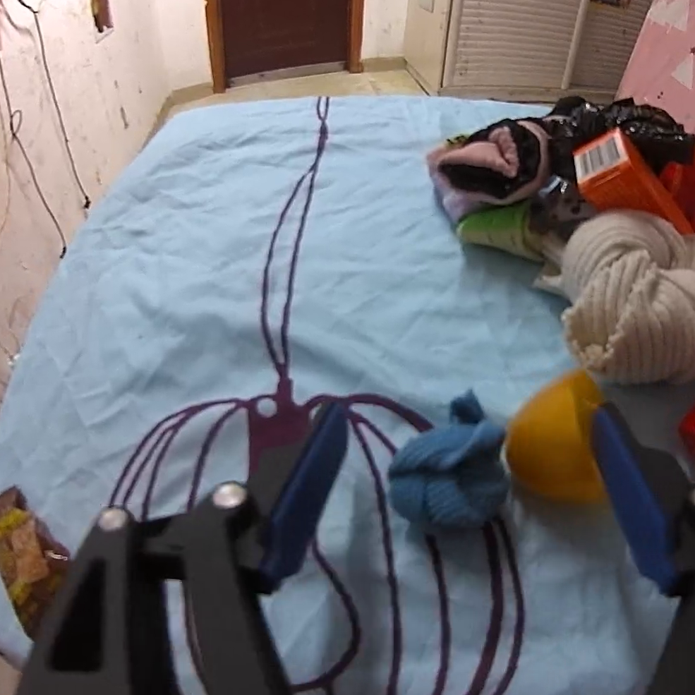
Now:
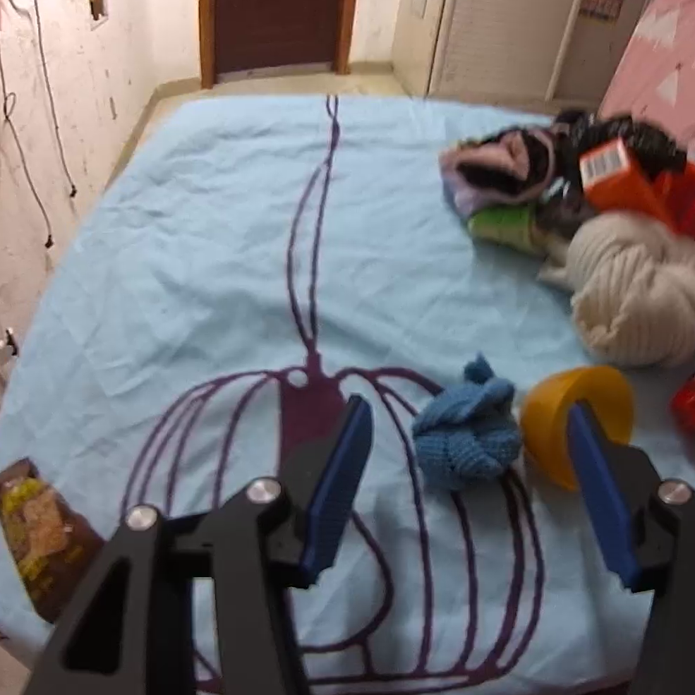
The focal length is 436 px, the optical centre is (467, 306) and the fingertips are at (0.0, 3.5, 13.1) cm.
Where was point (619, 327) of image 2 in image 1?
[616, 345]
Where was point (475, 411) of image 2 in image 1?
[462, 459]
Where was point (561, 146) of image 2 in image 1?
[554, 139]
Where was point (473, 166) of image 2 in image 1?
[458, 165]
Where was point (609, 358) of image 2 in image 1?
[608, 379]
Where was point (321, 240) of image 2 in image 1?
[300, 254]
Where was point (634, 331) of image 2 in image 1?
[635, 348]
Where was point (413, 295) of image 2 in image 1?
[394, 311]
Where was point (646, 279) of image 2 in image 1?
[648, 288]
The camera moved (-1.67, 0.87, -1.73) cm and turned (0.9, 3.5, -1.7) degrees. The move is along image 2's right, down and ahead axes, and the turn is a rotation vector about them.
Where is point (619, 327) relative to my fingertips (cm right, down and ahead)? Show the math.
Match in image 1: (616, 345)
Lens distortion: small
With the camera's turn undone = (616, 345) rotated by (-0.9, -3.5, 1.7) degrees = (586, 355)
Disparity in x = 586 − 619 = -33 px
Pixels from centre = 586 − 467 = 119 px
Depth = (focal length × move right − pixels from centre × move ahead) / disparity = (436 × (-1.67) − 119 × (-1.73)) / (-33) = (-728.12 − (-205.87)) / (-33) = -522.25 / (-33) = 15.8 cm
Right of the camera ≈ 5.7 cm
Down from the camera ≈ 0.8 cm
From the fingertips = (right, down, depth) − fingertips = (5.7, 0.8, 15.8) − (0.0, 3.5, 13.1) = (5.7, -2.7, 2.7) cm
Is that point where the fingertips would close? no
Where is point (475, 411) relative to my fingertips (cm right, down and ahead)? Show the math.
Match in image 1: (462, 459)
Lens distortion: small
With the camera's turn undone = (462, 459) rotated by (-0.9, -3.5, 1.7) degrees = (431, 467)
Disparity in y = 467 − 411 = 56 px
Pixels from centre = 467 − 306 = 161 px
Depth = (focal length × move down − pixels from centre × move ahead) / disparity = (436 × 0.87 − 161 × (-1.73)) / 56 = (379.32 − (-278.53)) / 56 = 657.85 / 56 = 11.7 cm
Right of the camera = (x − centre x) × depth / focal length = (475 − 467) × 11.7 / 436 = 0.2 cm
Down from the camera = (y − centre y) × depth / focal length = (411 − 306) × 11.7 / 436 = 2.8 cm
From the fingertips = (right, down, depth) − fingertips = (0.2, 2.8, 11.7) − (0.0, 3.5, 13.1) = (0.2, -0.7, -1.4) cm
Is that point where the fingertips would close? yes
